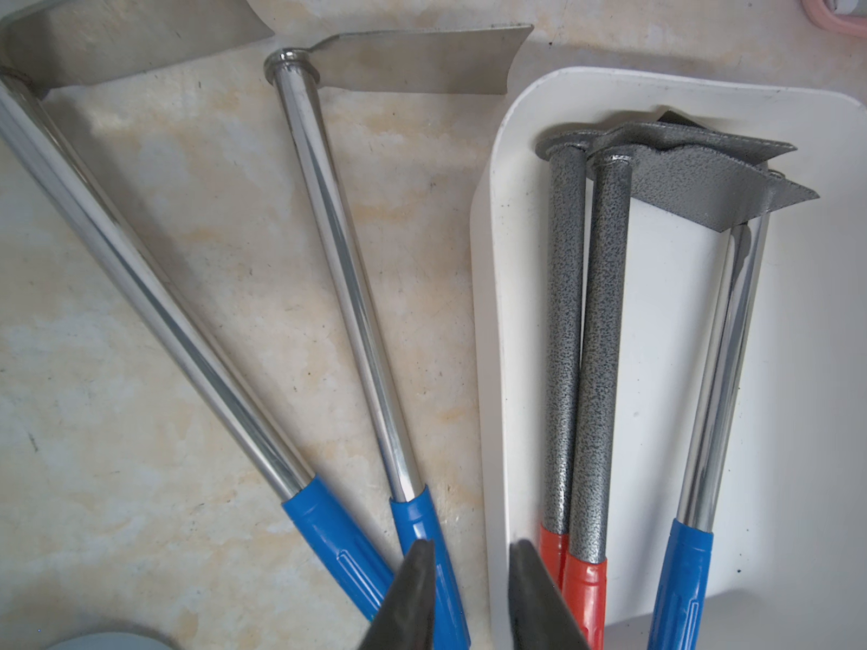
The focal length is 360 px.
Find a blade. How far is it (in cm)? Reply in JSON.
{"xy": [458, 62], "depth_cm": 20.7}
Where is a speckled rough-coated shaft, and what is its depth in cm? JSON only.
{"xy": [613, 170], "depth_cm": 21.7}
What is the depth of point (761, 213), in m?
0.240
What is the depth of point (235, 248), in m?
0.212
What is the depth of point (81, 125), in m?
0.193
